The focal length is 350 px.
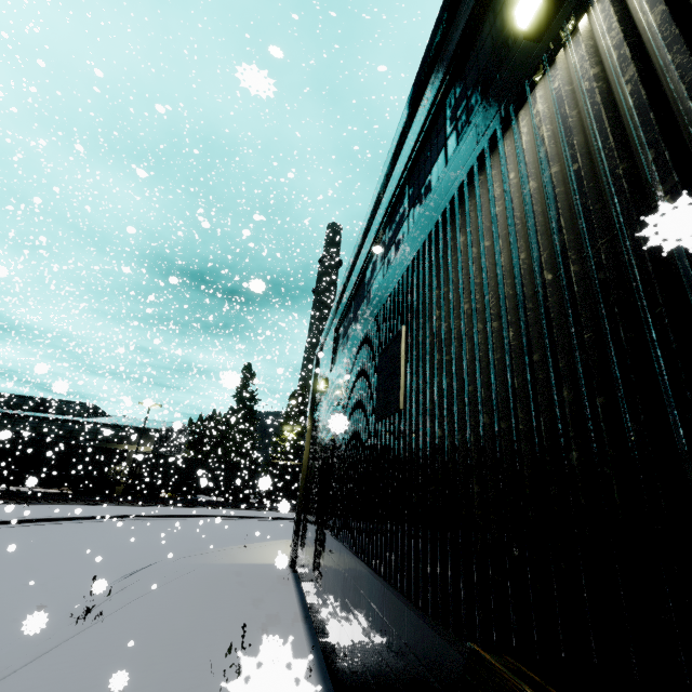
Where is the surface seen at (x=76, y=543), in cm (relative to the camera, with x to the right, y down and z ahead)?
(-1058, 774, 1357)

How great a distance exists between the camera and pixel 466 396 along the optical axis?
2496 mm

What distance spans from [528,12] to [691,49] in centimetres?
132

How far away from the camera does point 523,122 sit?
231 cm

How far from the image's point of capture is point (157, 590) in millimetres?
8109

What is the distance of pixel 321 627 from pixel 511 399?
6.36 metres

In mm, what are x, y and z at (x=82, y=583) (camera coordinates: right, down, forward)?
(-6854, 6179, 9008)

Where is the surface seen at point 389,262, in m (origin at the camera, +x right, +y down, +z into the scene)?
(0.75, -1.43, 5.92)

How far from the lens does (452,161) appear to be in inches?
136

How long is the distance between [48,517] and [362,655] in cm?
2114

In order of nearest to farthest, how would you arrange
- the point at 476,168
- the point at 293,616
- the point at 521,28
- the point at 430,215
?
1. the point at 521,28
2. the point at 476,168
3. the point at 430,215
4. the point at 293,616

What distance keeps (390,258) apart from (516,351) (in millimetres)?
4151

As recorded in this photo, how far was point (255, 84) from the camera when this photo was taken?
3.19 feet

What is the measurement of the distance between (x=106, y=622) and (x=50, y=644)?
1106 millimetres

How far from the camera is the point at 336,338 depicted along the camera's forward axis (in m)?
10.9

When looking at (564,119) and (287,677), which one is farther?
(564,119)

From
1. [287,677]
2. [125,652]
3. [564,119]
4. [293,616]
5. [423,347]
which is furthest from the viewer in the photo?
[293,616]

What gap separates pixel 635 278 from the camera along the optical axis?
1.37 metres

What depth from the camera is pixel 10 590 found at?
8.05m

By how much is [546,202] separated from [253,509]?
38.2m

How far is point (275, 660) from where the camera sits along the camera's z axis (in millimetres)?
2498

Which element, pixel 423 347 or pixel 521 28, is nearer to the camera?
pixel 521 28

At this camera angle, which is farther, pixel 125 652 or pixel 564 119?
pixel 125 652
